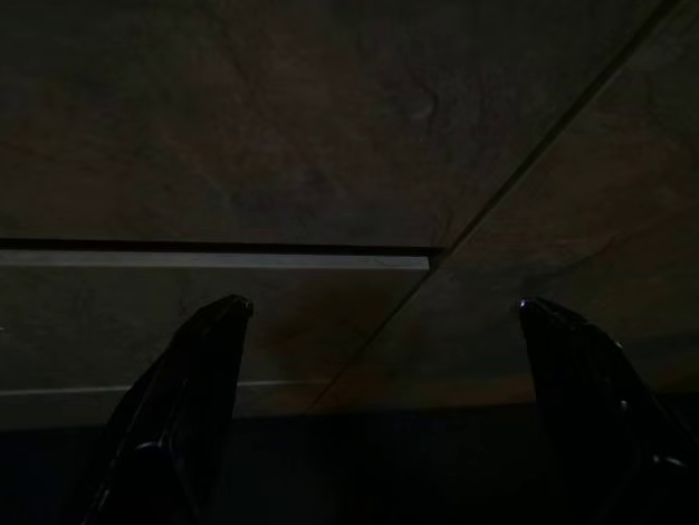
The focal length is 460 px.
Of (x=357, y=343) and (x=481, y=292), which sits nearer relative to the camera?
(x=481, y=292)

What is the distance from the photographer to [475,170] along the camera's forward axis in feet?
0.471

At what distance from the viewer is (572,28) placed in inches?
3.98

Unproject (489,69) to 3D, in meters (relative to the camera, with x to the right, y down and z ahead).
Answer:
(0.034, -0.047, 0.110)

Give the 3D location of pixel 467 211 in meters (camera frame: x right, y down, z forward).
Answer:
(0.044, -0.019, 0.167)

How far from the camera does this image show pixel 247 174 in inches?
5.39

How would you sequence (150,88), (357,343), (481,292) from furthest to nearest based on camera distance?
(357,343)
(481,292)
(150,88)

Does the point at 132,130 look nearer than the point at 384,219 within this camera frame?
Yes

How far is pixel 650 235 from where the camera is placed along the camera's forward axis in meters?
0.196

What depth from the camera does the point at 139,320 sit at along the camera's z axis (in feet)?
0.782

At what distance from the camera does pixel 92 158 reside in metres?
0.125

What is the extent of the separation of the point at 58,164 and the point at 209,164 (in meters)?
0.042

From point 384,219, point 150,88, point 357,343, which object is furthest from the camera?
point 357,343

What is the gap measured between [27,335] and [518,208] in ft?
0.855

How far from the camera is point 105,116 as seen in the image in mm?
113

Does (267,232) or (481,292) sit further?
(481,292)

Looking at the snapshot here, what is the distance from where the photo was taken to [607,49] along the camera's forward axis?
0.107 m

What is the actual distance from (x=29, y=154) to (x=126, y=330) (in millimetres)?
150

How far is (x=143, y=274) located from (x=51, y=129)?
85 millimetres

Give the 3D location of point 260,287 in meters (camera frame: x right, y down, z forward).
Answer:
(-0.042, 0.012, 0.214)

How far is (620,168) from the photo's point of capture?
14.8 centimetres

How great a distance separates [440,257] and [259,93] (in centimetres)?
11.9
